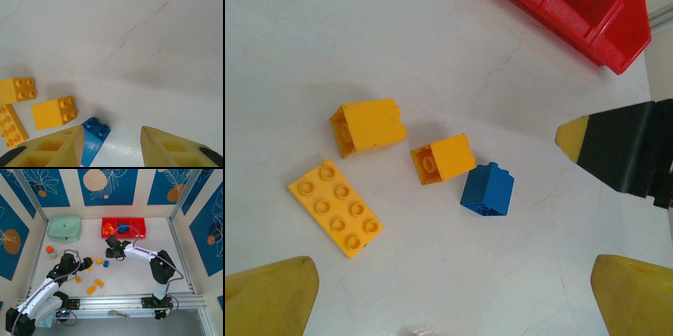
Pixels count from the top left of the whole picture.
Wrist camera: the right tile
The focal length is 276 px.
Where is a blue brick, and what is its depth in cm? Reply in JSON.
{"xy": [487, 189], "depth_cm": 24.1}
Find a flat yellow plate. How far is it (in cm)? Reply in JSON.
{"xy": [334, 207], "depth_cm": 18.4}
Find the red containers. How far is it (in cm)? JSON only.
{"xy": [589, 24], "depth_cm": 39.4}
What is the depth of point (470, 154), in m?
0.23
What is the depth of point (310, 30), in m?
0.20
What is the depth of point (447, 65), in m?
0.28
